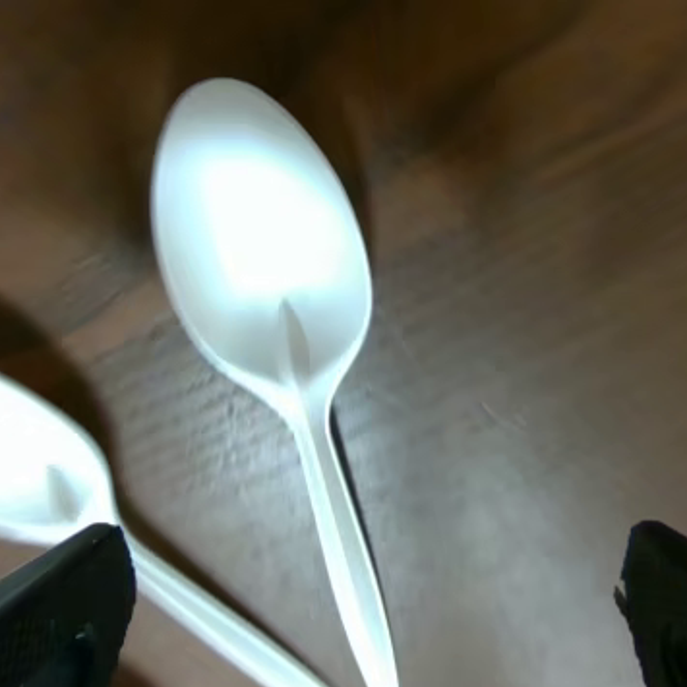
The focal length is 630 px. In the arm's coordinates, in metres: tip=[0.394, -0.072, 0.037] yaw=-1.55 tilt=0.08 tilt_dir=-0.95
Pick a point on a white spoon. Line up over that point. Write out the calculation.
White spoon: pixel (262, 258)
Where the gripper would land: (352, 417)
Gap right in the image ≈ -0.018 m
Gap up in the image ≈ 0.037 m
Image right, in the arm's axes = (cos(yaw), sin(yaw)) = (cos(-1.55), sin(-1.55)) = (0.021, -1.000)
Image up, in the arm's axes = (-sin(yaw), cos(yaw)) = (1.000, 0.021)
Move = gap right × image right + gap up × image up = -0.018 × (0.021, -1.000) + 0.037 × (1.000, 0.021) = (0.037, 0.019) m
New position = tip + move = (0.394, -0.072) + (0.037, 0.019) = (0.431, -0.053) m
Distance to move = √(0.037² + 0.019²) = 0.042 m
Lined up already (within 0.02 m)? 0.042 ≥ 0.02, so no
